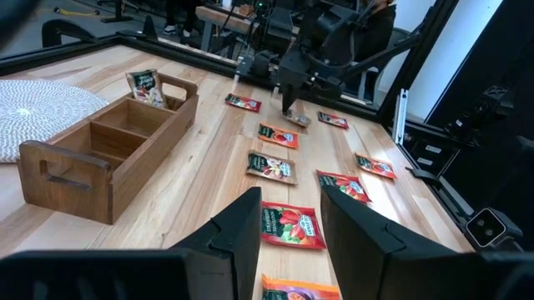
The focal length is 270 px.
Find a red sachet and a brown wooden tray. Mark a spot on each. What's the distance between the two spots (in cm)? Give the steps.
Red sachet: at (239, 101), depth ~ 58.6 cm
Brown wooden tray: at (86, 170), depth ~ 21.5 cm
Difference across the image ~ 15.1 cm
Depth difference = 58.6 - 21.5 = 37.1 cm
Straight-line distance = sqrt(difference across the image**2 + depth difference**2) = sqrt(15.1**2 + 37.1**2) = 40.1 cm
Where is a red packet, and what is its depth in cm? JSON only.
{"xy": [289, 225], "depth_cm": 30.9}
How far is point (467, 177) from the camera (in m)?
2.21
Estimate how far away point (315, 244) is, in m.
0.29
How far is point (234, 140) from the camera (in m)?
0.44
